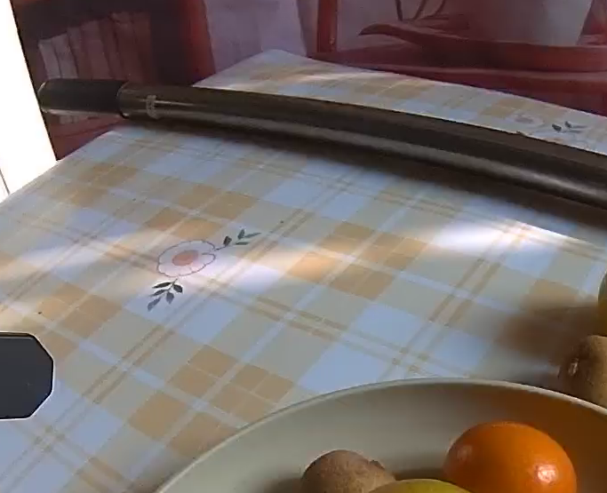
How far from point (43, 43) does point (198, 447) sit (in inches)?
22.32

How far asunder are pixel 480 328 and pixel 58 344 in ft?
0.624

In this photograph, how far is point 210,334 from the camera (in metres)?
0.282

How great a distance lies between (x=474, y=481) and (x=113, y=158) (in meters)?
0.372

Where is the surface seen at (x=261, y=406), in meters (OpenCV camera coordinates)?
(-0.016, 0.059, 0.242)

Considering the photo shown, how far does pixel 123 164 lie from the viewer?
1.465 ft

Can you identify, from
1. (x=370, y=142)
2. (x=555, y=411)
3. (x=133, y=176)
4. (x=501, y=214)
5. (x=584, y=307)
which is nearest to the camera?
(x=555, y=411)

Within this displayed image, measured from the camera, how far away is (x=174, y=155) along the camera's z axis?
0.444m

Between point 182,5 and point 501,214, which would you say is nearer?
point 501,214

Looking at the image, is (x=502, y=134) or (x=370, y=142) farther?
(x=370, y=142)

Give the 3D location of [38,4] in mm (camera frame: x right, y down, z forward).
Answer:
(-281, -262, 627)

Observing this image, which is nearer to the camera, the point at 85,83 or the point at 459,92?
the point at 459,92

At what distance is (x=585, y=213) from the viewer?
0.320 meters

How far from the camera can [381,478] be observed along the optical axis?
176 millimetres

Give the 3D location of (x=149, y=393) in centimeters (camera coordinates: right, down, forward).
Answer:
(-6.3, 5.7, 25.8)

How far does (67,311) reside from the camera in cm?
31.6

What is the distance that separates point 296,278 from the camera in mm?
306

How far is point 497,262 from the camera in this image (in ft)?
0.968

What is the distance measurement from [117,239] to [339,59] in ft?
1.268

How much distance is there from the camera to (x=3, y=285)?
0.348 metres

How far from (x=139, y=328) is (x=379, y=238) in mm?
122

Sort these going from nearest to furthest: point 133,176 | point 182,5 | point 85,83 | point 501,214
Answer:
point 501,214, point 133,176, point 85,83, point 182,5

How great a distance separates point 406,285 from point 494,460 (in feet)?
0.431
